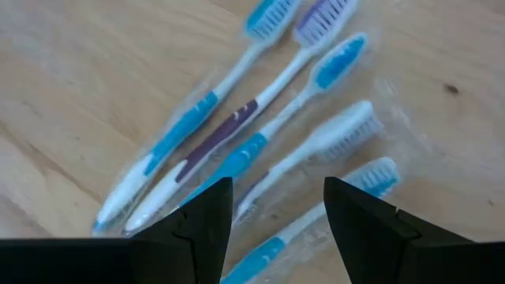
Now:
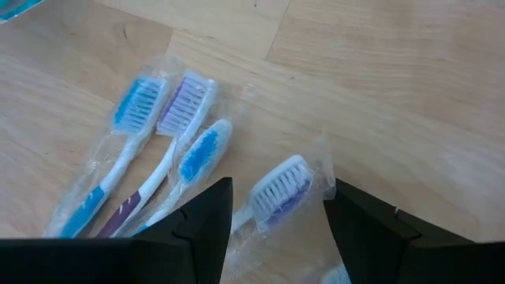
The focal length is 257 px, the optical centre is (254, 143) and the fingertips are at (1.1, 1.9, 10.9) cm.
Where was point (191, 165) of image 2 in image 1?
[328, 71]
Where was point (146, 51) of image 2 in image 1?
out of view
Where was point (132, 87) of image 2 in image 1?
out of view
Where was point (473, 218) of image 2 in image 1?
out of view
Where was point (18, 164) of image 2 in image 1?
[125, 69]
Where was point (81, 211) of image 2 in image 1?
[196, 112]
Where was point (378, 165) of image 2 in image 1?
out of view
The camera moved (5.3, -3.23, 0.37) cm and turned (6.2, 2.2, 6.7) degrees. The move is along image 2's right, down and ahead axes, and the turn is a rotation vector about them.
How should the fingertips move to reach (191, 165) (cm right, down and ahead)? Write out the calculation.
Match in image 1: (328, 71)
Lens distortion: small
Corrected for the turn = (328, 71) rotated by (-6.2, -2.2, -6.7) degrees = (309, 93)
Shift in x = 309 - 191 = 118 px
Pixels from centre = 309 - 254 = 55 px
Depth = (focal length × move right - pixels from centre × move ahead) / shift = (257 × 5.3 - 55 × 0.37) / 118 = (1362.1 - 20.35) / 118 = 1341.75 / 118 = 11.4 cm
Right of the camera = (x - centre x) × depth / focal length = (191 - 254) × 11.4 / 257 = -2.8 cm
Down from the camera = (y - centre y) × depth / focal length = (165 - 143) × 11.4 / 257 = 1.0 cm
From the fingertips = (right, down, depth) - fingertips = (-2.8, 1.0, 11.4) - (1.1, 1.9, 10.9) = (-3.9, -0.9, 0.5) cm
Between the fingers? maybe
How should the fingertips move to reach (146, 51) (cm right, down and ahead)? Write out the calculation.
Match in image 1: out of view, so can't triangulate
Depth by eye ≈ 13.0 cm
Right of the camera = (x - centre x) × depth / focal length = (146 - 254) × 13.0 / 257 = -5.5 cm
Down from the camera = (y - centre y) × depth / focal length = (51 - 143) × 13.0 / 257 = -4.7 cm
From the fingertips = (right, down, depth) - fingertips = (-5.5, -4.7, 13.0) - (1.1, 1.9, 10.9) = (-6.6, -6.6, 2.1) cm
Between the fingers? no
